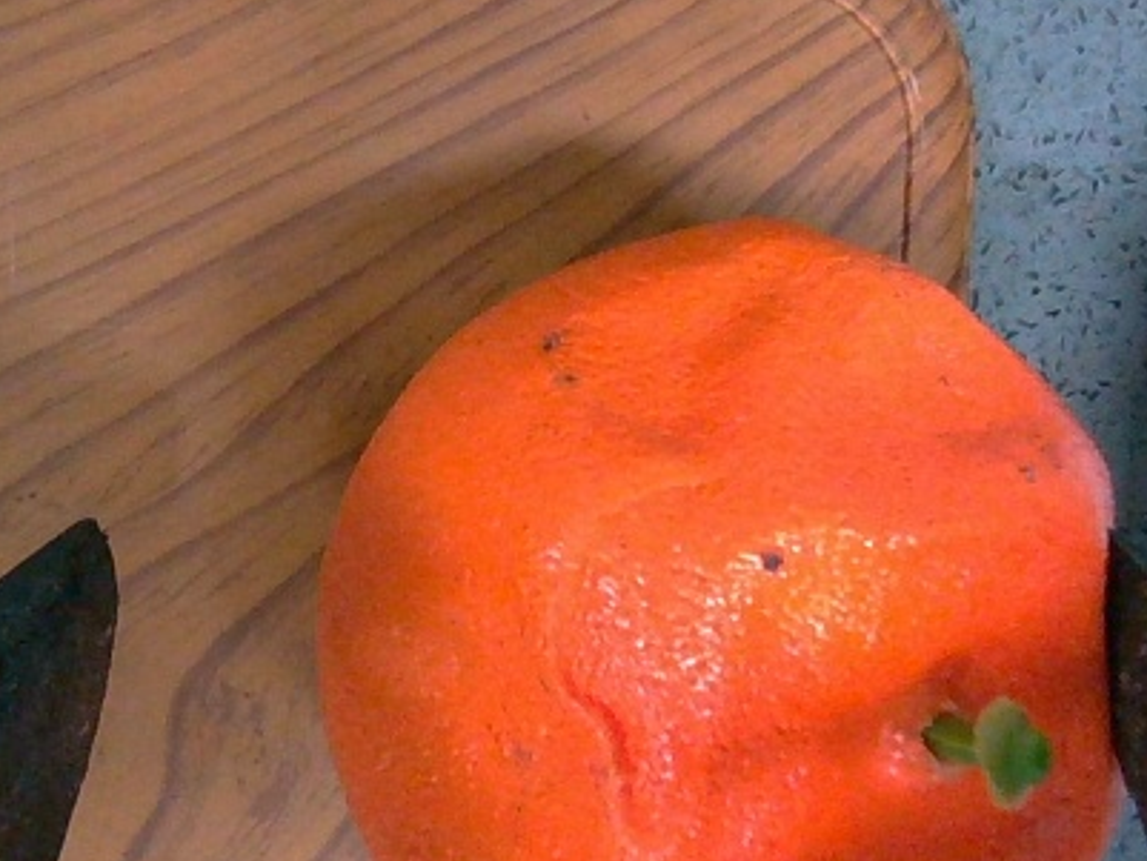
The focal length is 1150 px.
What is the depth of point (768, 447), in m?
0.089
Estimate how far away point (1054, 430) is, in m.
0.098
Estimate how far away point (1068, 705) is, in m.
0.090
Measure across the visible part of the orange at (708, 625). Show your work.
Real size ≈ 6.6 cm
Endpoints: (318, 625), (1105, 625)
Apparent size = 1105 − 318 = 787 px
